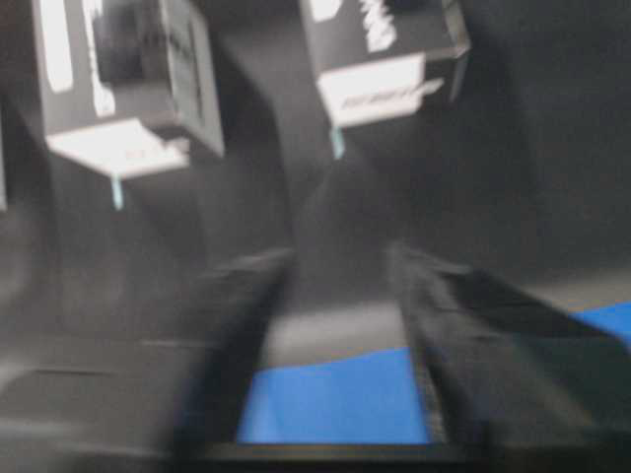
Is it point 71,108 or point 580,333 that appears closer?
point 580,333

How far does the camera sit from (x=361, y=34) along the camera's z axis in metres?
0.207

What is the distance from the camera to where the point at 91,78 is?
0.716ft

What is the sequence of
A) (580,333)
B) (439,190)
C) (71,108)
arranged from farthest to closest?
(439,190) → (71,108) → (580,333)

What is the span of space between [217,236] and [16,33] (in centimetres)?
12.8

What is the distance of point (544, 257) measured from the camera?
239 millimetres

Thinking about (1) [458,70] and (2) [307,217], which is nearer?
(1) [458,70]

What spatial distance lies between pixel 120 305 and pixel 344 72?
130 mm

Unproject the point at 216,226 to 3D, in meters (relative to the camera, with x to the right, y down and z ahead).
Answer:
(-0.038, -0.008, 0.258)

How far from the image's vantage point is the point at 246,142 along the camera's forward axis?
0.260 m

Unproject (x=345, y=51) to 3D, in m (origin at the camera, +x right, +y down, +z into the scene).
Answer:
(0.011, -0.063, 0.207)

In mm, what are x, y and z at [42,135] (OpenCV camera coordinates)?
(-114, -47, 271)

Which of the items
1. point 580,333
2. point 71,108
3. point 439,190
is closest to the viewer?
point 580,333

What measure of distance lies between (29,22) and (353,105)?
150 mm

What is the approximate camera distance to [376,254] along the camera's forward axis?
0.249 metres

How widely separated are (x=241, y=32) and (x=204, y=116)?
4.8 centimetres

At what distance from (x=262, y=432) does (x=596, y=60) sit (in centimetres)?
19.4

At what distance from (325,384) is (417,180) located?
3.45 inches

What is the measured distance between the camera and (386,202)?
0.250m

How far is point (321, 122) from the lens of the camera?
0.842 ft

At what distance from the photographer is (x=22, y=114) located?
0.274m

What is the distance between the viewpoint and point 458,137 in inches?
9.76
